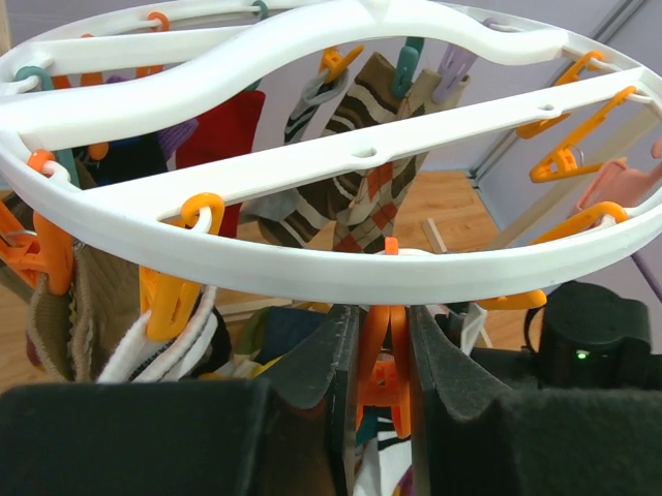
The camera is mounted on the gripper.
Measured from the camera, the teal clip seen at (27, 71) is 16.0 cm away.
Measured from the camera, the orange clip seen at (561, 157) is 24.0 cm away.
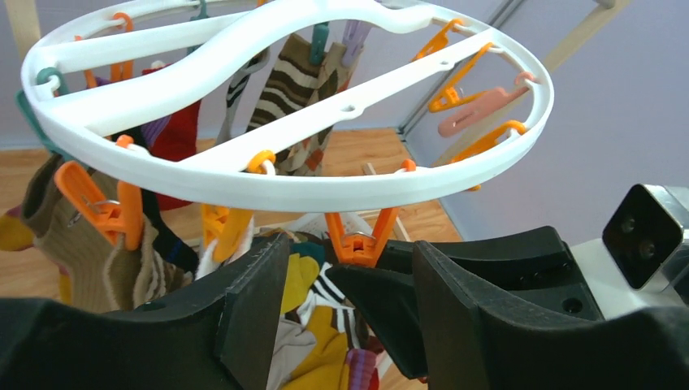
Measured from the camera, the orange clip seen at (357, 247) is 18.0 cm away.
